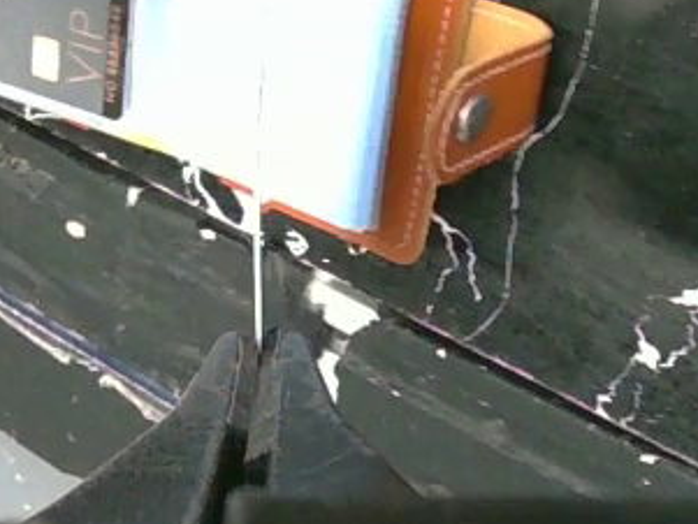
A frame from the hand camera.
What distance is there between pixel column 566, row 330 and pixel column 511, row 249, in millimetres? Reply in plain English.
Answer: distance from pixel column 566, row 330 to pixel column 511, row 249 is roughly 22 millimetres
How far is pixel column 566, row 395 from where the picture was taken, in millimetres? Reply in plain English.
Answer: The distance between the lens and pixel column 566, row 395 is 236 millimetres.
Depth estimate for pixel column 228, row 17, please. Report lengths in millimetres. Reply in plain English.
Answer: The depth of pixel column 228, row 17 is 223 millimetres.
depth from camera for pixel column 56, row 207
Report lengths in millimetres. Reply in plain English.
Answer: Seen from the camera, pixel column 56, row 207 lies at a depth of 302 millimetres.
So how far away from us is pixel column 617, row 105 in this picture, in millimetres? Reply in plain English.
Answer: Looking through the camera, pixel column 617, row 105 is about 204 millimetres away.
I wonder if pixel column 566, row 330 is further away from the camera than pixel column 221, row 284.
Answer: no
